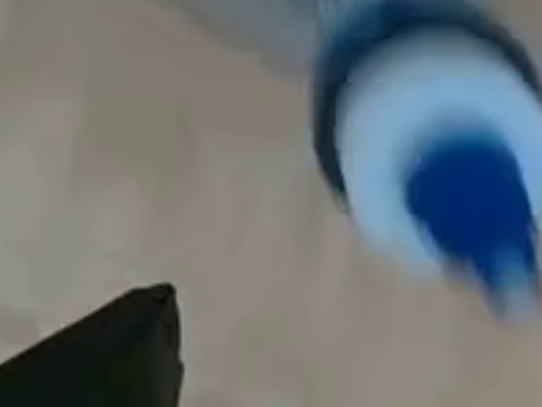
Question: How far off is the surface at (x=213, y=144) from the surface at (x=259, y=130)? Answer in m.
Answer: 0.012 metres.

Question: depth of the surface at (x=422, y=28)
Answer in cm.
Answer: 12.0 centimetres.

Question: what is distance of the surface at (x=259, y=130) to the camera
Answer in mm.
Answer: 211 millimetres.

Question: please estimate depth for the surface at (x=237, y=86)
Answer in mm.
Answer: 207 millimetres.

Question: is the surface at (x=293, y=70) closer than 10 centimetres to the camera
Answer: Nope.

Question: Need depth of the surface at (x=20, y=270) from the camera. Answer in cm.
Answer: 23.0 centimetres.

